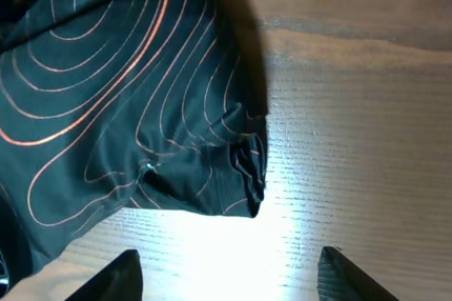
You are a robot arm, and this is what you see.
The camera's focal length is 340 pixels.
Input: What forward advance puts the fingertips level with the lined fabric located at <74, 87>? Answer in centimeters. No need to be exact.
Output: 10
